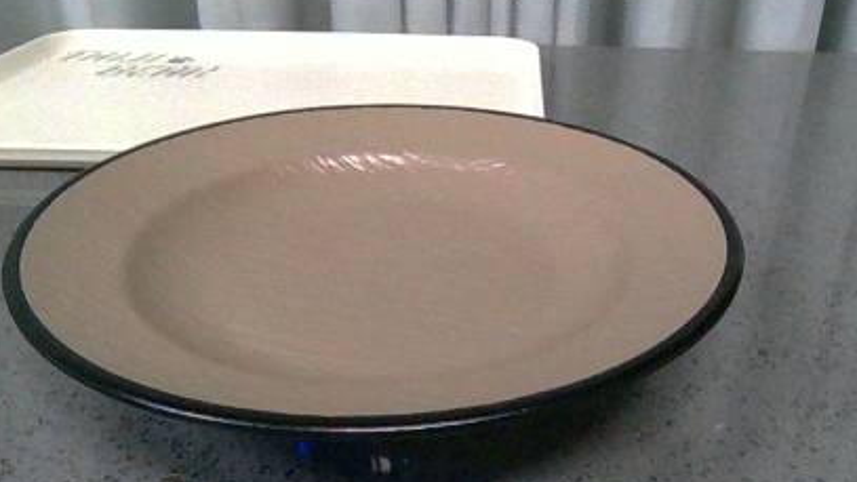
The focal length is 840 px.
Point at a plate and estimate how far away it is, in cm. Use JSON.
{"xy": [321, 270], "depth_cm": 30.5}
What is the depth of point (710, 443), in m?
0.25
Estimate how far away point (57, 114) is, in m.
0.52
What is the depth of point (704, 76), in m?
0.62
